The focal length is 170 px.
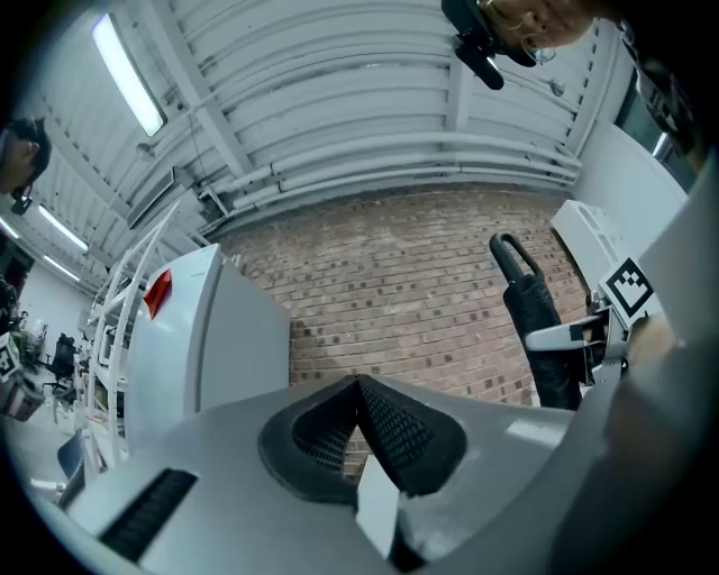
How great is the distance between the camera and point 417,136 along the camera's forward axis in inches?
38.13

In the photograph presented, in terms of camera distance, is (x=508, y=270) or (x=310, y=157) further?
(x=310, y=157)

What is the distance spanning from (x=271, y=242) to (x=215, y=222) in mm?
817

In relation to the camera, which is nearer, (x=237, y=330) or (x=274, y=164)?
(x=237, y=330)

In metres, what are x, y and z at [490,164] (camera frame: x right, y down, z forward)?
(1.240, -1.199, 1.161)

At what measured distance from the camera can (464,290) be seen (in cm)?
89.6

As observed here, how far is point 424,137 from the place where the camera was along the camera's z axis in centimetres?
96.8

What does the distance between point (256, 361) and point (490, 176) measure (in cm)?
234.5

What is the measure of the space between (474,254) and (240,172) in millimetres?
2022

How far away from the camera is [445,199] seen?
48.96 inches

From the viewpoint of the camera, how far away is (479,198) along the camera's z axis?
1.22 m

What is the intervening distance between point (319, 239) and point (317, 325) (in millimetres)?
642

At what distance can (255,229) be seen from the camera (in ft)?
4.70

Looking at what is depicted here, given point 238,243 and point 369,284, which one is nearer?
point 369,284

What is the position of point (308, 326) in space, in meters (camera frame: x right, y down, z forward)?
(-0.295, 0.207, 0.940)

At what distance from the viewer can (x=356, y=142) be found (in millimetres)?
1003

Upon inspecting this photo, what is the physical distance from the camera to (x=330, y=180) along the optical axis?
4.085 ft
